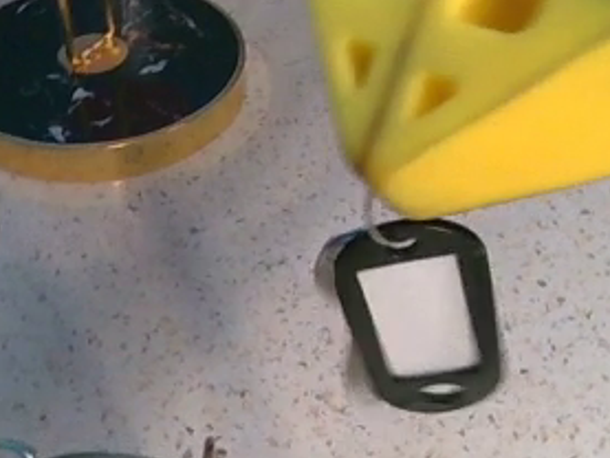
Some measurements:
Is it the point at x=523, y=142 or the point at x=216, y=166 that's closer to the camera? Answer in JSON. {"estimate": "point at x=523, y=142"}
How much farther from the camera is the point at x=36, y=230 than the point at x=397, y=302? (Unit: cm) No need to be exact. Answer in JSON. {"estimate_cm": 24}
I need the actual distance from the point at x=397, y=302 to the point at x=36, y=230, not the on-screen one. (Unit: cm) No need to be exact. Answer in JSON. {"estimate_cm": 28}
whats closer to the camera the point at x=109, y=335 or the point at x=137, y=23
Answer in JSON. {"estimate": "point at x=109, y=335"}
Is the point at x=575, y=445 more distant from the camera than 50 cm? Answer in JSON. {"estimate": false}
